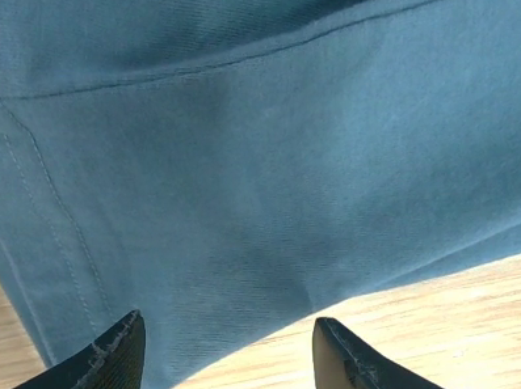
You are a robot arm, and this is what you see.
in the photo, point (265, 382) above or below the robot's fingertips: Below.
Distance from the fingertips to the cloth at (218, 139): 5cm.
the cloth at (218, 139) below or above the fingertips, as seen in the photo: Above.
